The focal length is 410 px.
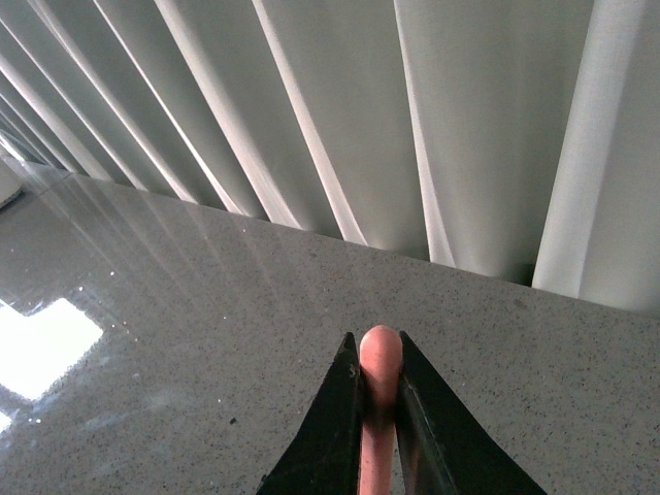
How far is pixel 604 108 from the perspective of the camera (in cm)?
26.1

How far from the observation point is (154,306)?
63.2 cm

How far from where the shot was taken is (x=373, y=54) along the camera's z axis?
1.248 feet

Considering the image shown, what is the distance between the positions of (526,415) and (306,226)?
398mm

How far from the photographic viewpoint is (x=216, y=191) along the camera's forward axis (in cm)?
74.4

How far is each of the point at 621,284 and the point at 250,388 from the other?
0.40 meters

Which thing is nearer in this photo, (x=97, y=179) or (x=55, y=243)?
(x=55, y=243)

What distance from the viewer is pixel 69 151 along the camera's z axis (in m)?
1.05

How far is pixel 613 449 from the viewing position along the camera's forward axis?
1.054 ft

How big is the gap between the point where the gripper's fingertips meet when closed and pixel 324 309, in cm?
42.3

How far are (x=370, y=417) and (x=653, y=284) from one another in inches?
16.03

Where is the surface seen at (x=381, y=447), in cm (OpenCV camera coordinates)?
(1.1, 4.3, 9.1)

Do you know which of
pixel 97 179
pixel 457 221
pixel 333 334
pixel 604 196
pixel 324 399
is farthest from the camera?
pixel 97 179

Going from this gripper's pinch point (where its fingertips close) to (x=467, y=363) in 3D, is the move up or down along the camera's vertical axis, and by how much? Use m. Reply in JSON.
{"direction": "down", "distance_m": 0.089}

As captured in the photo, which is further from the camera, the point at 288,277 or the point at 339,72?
the point at 288,277

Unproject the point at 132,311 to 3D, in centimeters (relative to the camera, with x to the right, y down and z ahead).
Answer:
(-30.9, 9.3, 63.8)

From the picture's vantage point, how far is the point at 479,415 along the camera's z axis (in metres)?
0.37

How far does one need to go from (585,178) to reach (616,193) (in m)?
0.03

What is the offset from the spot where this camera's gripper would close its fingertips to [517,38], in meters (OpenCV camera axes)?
(0.132, -0.182, 0.203)

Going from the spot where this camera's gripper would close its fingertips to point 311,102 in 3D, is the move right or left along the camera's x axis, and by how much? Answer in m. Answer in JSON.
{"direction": "left", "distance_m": 0.027}

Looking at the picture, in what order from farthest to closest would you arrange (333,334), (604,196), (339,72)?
(333,334) → (339,72) → (604,196)

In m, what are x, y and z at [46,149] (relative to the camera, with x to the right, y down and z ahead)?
(-0.811, -0.297, 1.163)

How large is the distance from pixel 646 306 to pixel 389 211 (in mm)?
284

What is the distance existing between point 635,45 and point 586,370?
0.27m

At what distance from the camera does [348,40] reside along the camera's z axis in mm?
381

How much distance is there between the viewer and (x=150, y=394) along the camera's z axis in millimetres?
508

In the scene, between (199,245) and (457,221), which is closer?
(457,221)
